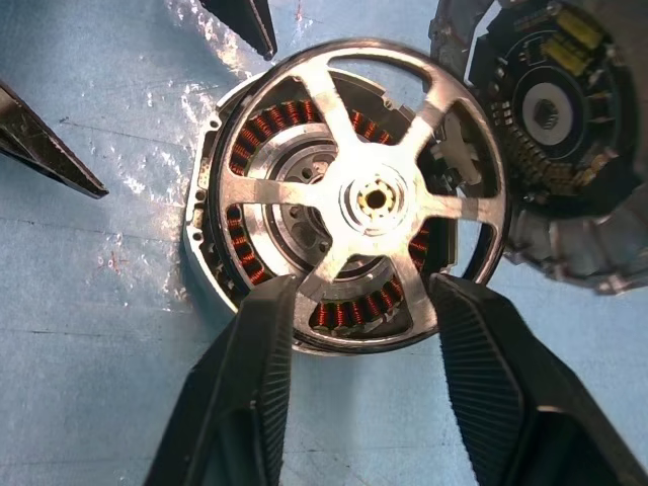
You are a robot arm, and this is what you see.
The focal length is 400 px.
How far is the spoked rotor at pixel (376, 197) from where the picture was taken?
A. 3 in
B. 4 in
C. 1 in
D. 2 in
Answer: B
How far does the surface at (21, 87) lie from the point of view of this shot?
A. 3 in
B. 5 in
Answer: B
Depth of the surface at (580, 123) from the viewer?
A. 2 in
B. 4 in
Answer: B
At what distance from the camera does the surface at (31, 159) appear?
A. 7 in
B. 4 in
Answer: B
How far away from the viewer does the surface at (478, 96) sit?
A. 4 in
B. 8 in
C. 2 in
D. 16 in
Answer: A
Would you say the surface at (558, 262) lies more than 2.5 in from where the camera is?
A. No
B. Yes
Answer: B
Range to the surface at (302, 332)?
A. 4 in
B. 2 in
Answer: A
